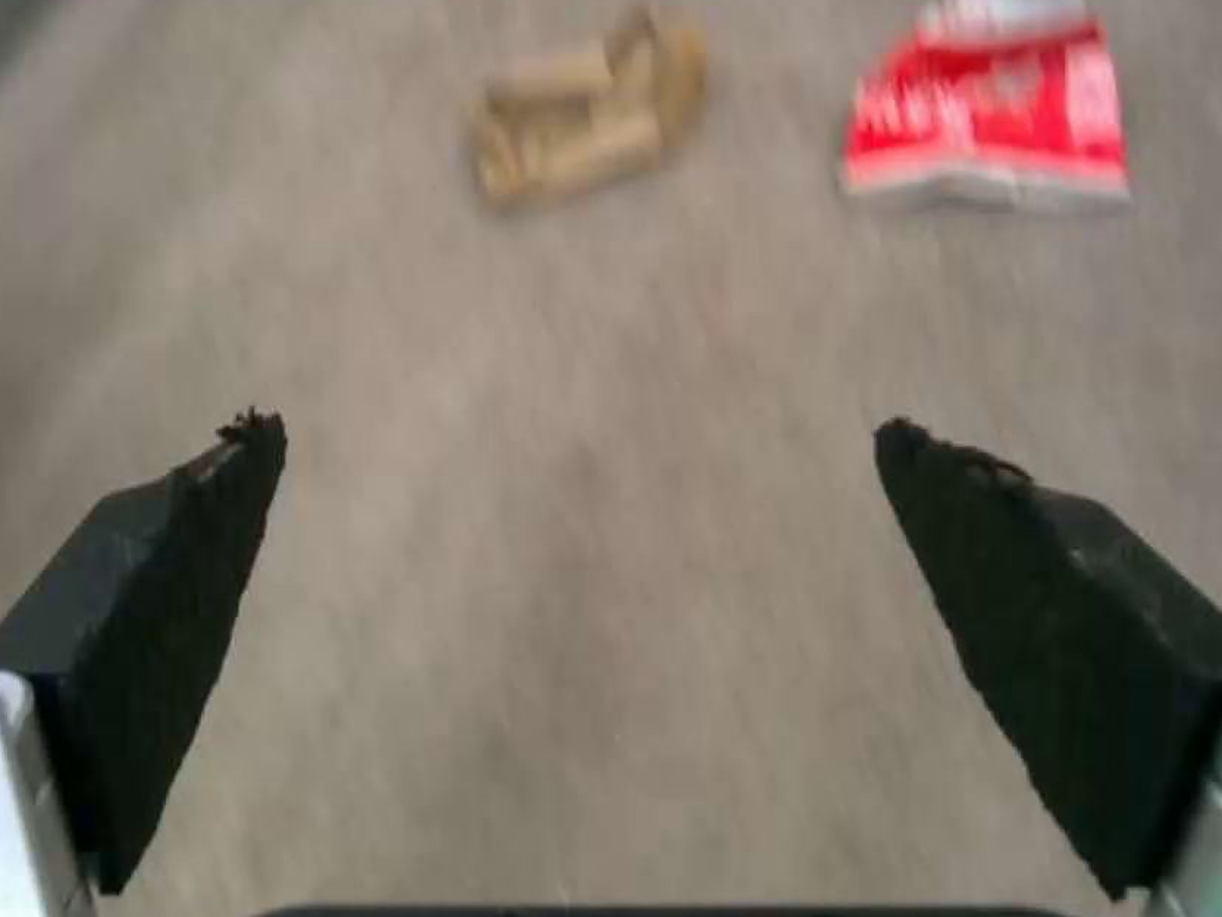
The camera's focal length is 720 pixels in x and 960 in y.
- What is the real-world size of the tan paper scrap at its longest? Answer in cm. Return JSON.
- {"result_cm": 18.3}
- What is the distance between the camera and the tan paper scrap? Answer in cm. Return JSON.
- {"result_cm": 50.6}
